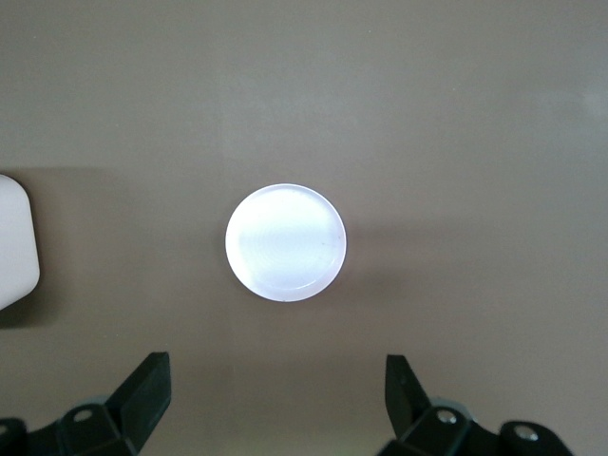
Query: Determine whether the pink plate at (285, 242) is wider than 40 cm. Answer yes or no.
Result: No.
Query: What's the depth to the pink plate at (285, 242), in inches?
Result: 22.8 in.
